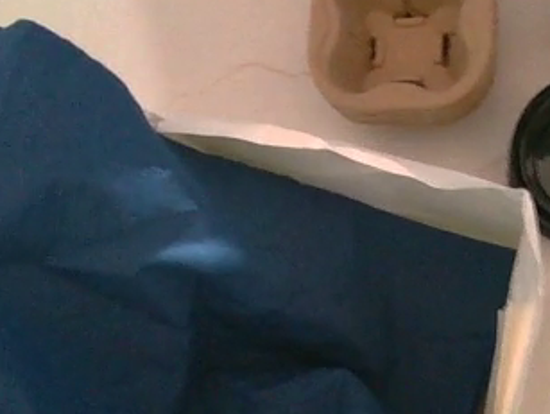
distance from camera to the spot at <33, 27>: 0.189 m
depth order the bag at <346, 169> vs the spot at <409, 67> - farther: the spot at <409, 67>
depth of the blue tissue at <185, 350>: 0.203 m
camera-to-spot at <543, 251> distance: 0.411 m
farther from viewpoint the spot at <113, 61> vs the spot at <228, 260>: the spot at <113, 61>
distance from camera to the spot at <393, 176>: 0.196 m
